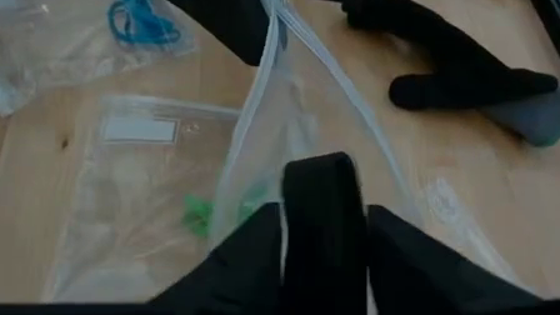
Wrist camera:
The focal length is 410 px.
Prompt: From this vantage point, how far off is pixel 525,74, in inches?
Response: 13.3 in.

Prompt: Looking at this photo, what's the depth of pixel 384,108, in inches?
Response: 13.8 in.

Prompt: Where along the depth axis is pixel 188,236, counting from the camera, in inches?
Response: 10.3 in.

Prompt: Which sits closer to the camera, pixel 53,143 or pixel 243,306, in this frame?
Response: Pixel 243,306.

